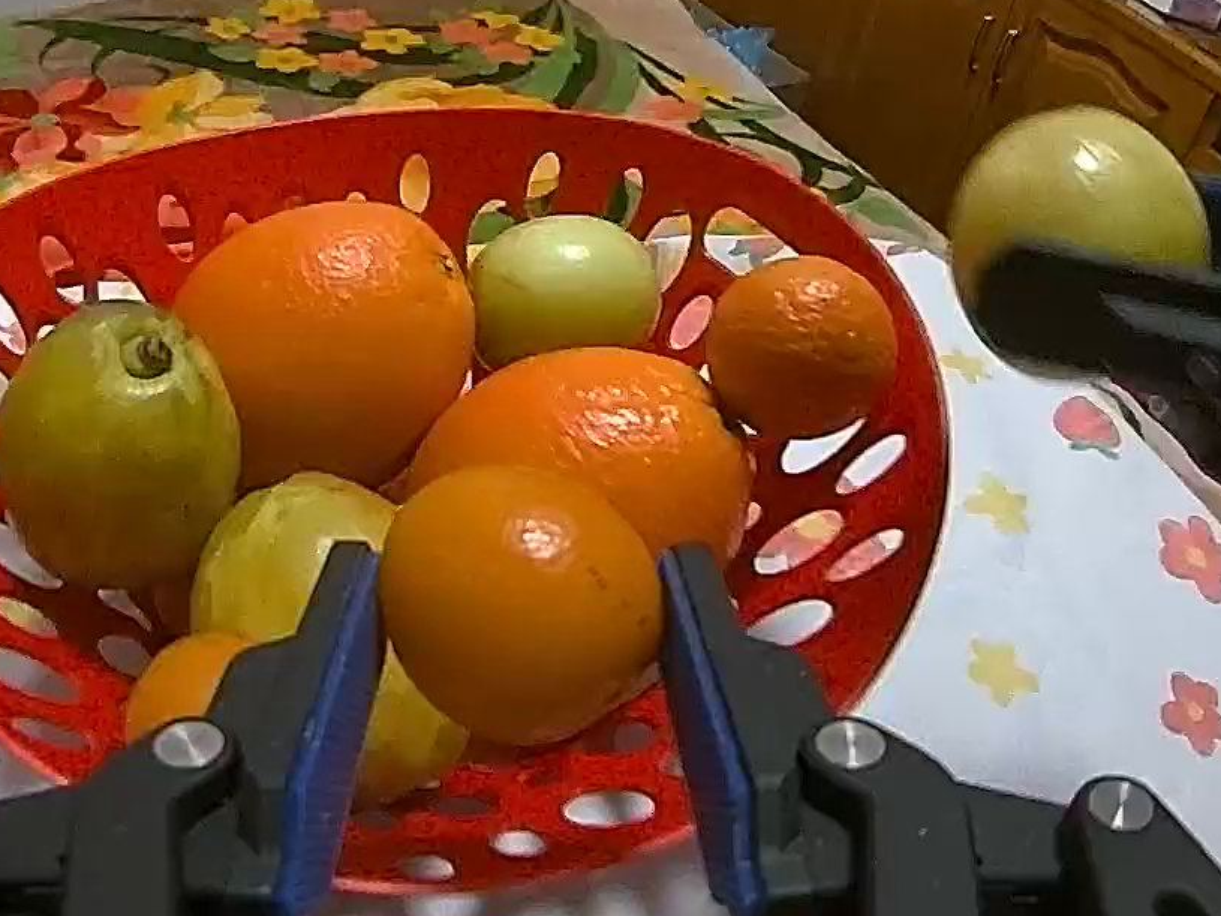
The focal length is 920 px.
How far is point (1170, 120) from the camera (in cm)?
109.0
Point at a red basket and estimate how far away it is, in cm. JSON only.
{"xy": [105, 224], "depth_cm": 24.2}
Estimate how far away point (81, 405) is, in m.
0.158
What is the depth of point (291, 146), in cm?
28.0
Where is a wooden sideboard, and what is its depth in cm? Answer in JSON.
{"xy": [938, 21], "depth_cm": 145.7}
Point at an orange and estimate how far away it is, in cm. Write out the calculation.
Position in the image: (339, 318)
Opposite edges: (287, 211), (388, 475)
Span in the image = √((388 - 287)² + (475 - 211)²) = 283 px
Physical span ≈ 7.1 cm
Depth = focal length × physical span / span in the image = 920 × 7.1 / 283 = 23.1 cm
